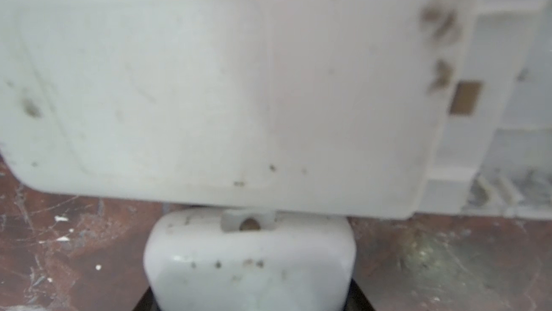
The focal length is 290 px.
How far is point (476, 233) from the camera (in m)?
0.08
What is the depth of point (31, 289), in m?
0.13
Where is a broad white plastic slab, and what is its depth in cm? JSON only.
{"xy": [250, 291], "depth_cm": 7.6}
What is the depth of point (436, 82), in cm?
4.2
